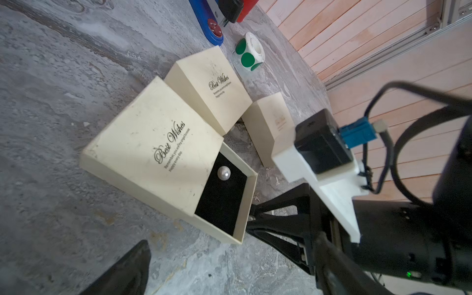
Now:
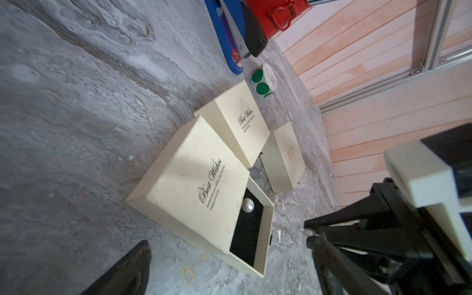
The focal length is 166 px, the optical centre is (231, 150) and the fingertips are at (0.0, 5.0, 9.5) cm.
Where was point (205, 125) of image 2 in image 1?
[163, 86]
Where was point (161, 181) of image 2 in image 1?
[102, 137]
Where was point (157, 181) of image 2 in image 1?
[98, 136]
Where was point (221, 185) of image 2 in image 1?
[184, 148]
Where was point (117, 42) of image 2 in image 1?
[66, 9]
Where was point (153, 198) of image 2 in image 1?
[92, 152]
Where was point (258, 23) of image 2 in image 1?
out of view
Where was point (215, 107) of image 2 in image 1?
[178, 70]
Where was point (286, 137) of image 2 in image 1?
[273, 108]
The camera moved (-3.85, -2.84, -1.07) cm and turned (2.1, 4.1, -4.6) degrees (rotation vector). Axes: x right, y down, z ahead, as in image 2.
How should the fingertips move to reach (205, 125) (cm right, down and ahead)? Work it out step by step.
In image 1: (163, 86)
Lens distortion: small
With the camera's turn undone = (163, 86) rotated by (-2.1, -4.1, 4.6) degrees = (155, 85)
Disparity in x = 155 - 205 = -50 px
Pixels from centre = 155 - 231 = -76 px
Depth = (focal length * move right - pixels from centre * move ahead) / disparity = (166 * (-3.85) - (-76) * (-1.07)) / (-50) = (-639.1 - 81.32) / (-50) = -720.42 / (-50) = 14.4 cm
Right of the camera = (x - centre x) * depth / focal length = (205 - 231) * 14.4 / 166 = -2.3 cm
Down from the camera = (y - centre y) * depth / focal length = (125 - 150) * 14.4 / 166 = -2.2 cm
Offset = (right, down, depth) - fingertips = (-2.3, -2.2, 14.4) - (0.0, 5.0, 9.5) = (-2.3, -7.2, 4.9) cm
Between the fingers? no
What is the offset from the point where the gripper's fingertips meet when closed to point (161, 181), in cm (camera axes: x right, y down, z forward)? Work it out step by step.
In image 1: (102, 137)
Lens distortion: small
With the camera's turn undone = (102, 137) rotated by (-2.1, -4.1, 4.6) degrees = (84, 131)
Disparity in x = 84 - 161 = -77 px
Pixels from centre = 84 - 231 = -147 px
Depth = (focal length * move right - pixels from centre * move ahead) / disparity = (166 * (-3.85) - (-147) * (-1.07)) / (-77) = (-639.1 - 157.29) / (-77) = -796.39 / (-77) = 10.3 cm
Right of the camera = (x - centre x) * depth / focal length = (161 - 231) * 10.3 / 166 = -4.3 cm
Down from the camera = (y - centre y) * depth / focal length = (181 - 150) * 10.3 / 166 = 1.9 cm
Offset = (right, down, depth) - fingertips = (-4.3, 1.9, 10.3) - (0.0, 5.0, 9.5) = (-4.3, -3.1, 0.8) cm
Between the fingers? no
